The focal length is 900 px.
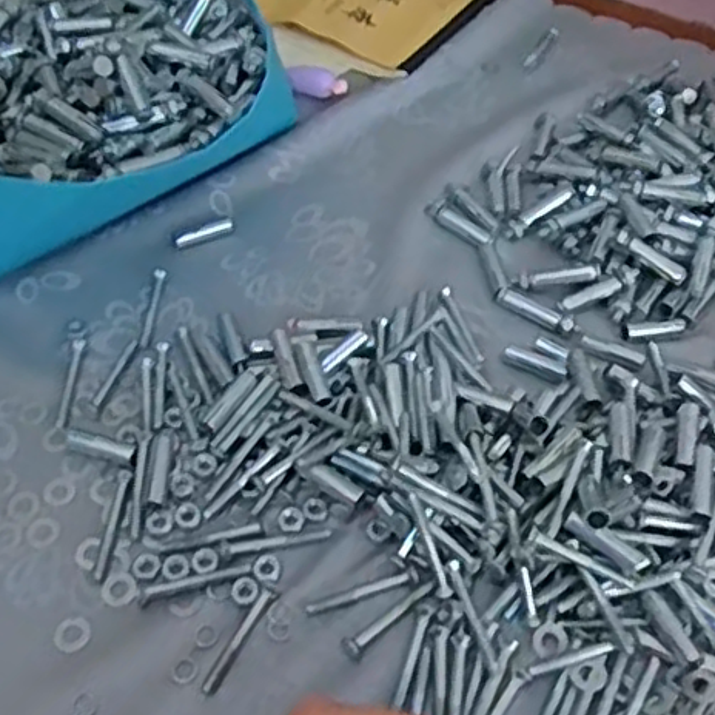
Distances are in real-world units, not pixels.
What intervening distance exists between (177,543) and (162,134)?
24.7 cm

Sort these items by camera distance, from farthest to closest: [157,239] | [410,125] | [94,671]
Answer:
[410,125] > [157,239] > [94,671]

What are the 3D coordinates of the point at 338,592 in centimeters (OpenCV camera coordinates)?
(-0.9, 11.4, 45.1)

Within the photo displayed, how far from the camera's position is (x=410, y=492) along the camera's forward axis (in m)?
0.442

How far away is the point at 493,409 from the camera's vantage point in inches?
20.07

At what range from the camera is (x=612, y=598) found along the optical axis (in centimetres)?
44.7

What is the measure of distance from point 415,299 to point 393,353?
1.92 inches

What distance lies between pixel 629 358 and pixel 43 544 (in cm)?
34.5

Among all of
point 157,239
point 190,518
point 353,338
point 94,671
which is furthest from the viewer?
point 157,239

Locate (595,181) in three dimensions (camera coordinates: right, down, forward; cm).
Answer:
(16.7, -12.4, 61.8)

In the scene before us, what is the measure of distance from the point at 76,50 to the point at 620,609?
46.6cm

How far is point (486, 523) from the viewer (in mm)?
447

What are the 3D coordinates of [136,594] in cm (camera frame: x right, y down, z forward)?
(-10.6, 11.3, 44.5)

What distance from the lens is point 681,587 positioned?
450 mm

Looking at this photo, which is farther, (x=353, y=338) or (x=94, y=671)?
(x=353, y=338)

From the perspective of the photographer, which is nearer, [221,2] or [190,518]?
[190,518]

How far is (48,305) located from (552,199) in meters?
0.338

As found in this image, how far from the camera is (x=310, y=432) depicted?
1.615ft

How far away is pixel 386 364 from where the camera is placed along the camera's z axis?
0.521m

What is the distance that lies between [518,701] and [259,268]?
0.995ft

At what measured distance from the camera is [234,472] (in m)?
0.481

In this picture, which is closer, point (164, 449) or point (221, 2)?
point (164, 449)

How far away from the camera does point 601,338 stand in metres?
0.552
